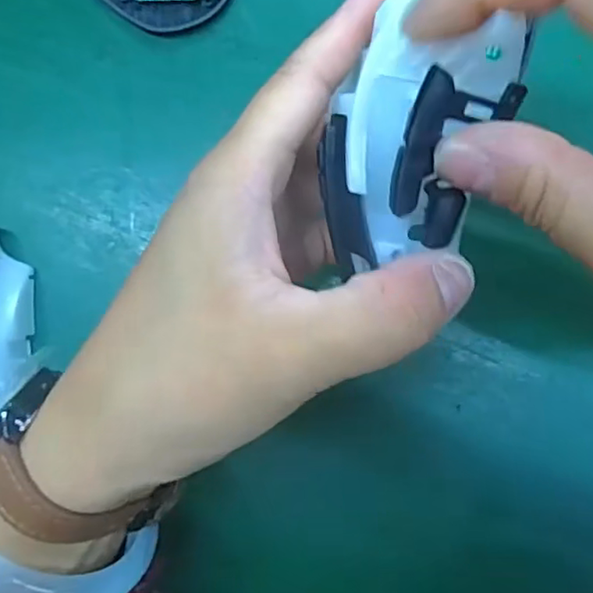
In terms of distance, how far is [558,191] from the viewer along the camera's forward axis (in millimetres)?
126

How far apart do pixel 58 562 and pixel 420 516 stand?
14.2 cm

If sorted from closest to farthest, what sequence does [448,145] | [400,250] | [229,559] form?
[448,145], [400,250], [229,559]

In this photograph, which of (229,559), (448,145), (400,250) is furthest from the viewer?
(229,559)

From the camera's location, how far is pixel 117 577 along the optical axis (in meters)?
0.192

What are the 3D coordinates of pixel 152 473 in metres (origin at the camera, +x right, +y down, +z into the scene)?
(-0.034, 0.042, 0.154)

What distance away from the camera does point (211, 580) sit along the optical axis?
26.0 centimetres

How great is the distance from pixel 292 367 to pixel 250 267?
2.8 cm

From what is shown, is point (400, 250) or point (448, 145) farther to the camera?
point (400, 250)

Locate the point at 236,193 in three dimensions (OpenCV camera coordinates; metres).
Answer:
(-0.015, -0.026, 0.153)

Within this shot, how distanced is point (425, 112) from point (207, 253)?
62mm

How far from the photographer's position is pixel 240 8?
0.265 m

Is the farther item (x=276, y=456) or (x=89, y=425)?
(x=276, y=456)

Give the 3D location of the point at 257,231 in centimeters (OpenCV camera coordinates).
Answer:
(-0.9, -1.7, 15.3)

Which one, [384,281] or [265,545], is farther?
[265,545]

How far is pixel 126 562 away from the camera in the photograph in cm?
19.5

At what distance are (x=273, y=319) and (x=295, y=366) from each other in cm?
1.2

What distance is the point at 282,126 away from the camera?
15.7 centimetres

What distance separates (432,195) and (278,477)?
0.160m

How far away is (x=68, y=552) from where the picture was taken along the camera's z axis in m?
0.180

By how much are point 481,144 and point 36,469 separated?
133mm

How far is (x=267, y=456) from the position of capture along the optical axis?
0.875ft

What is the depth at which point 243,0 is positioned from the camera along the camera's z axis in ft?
0.869
